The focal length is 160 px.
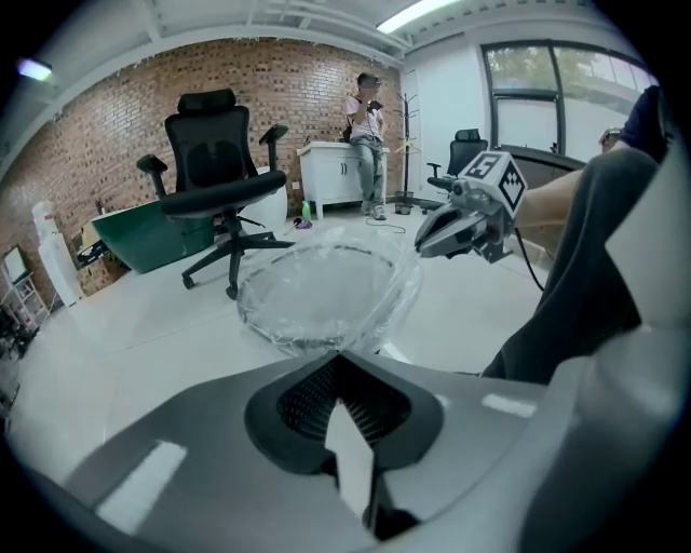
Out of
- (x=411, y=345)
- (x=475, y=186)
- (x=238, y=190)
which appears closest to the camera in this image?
(x=475, y=186)

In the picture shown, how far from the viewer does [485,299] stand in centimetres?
52.0

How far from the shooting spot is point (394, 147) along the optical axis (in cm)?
219.1

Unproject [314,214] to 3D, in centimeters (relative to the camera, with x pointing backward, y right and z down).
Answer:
(-194.1, -32.0, -75.6)

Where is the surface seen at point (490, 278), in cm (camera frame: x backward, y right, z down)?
(-63.9, 74.2, 1.5)

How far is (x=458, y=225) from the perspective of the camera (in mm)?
192

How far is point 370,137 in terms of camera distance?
4.434 feet

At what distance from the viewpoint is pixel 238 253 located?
71.8cm

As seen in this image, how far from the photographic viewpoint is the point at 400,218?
1639 millimetres

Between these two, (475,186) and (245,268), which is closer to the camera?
(475,186)

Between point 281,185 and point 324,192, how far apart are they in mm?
1144

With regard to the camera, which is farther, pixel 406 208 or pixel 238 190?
pixel 406 208

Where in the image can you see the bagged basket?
(320, 291)

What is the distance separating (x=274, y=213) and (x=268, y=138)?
85.0cm

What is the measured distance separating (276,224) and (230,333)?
1.260m

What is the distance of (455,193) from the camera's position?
21.5 cm

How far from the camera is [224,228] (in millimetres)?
1630

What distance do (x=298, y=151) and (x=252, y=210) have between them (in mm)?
1008
